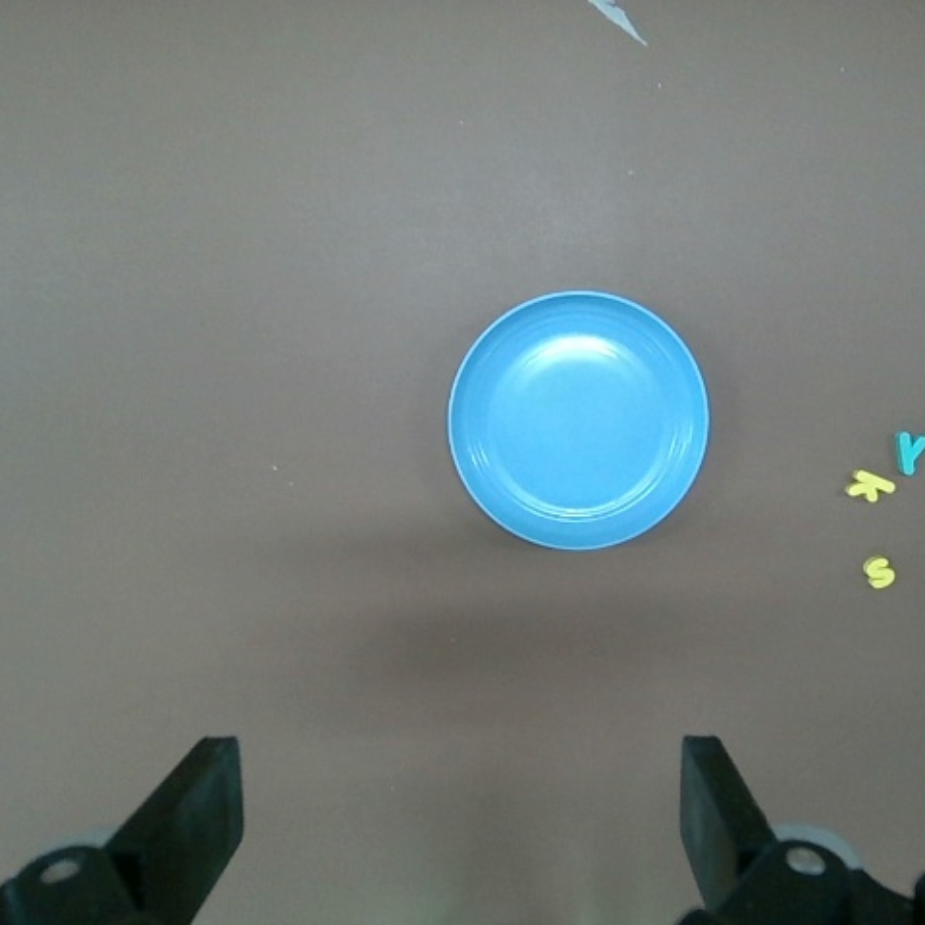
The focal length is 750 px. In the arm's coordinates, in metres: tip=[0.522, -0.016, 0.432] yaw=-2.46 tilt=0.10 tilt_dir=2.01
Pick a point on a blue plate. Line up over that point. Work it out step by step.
Blue plate: at (579, 409)
Where the gripper would land: (511, 447)
Gap right in the picture: about 0.053 m
Gap up in the picture: about 0.029 m
Picture right, in the arm's axes = (cos(yaw), sin(yaw)) = (cos(-2.46), sin(-2.46)) = (-0.777, -0.630)
Picture up, in the arm's axes = (-sin(yaw), cos(yaw)) = (0.630, -0.777)
Move = gap right * picture right + gap up * picture up = 0.053 * (-0.777, -0.630) + 0.029 * (0.630, -0.777) = (-0.023, -0.056) m
Target = tip + move = (0.522, -0.016) + (-0.023, -0.056) = (0.499, -0.072) m
Distance to move = sqrt((-0.023)^2 + (-0.056)^2) = 0.061 m
Lined up to begin with (within 0.02 m)? 0.061 >= 0.02, so no
